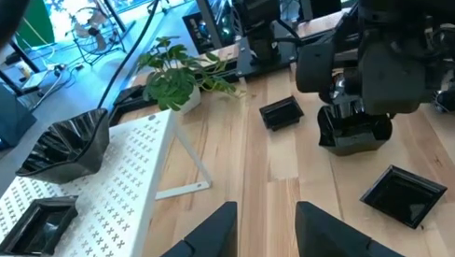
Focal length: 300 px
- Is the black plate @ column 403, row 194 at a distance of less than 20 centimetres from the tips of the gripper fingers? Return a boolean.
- False
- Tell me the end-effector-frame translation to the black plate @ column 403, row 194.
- Right by 16.7 centimetres, down by 8.8 centimetres and forward by 20.3 centimetres
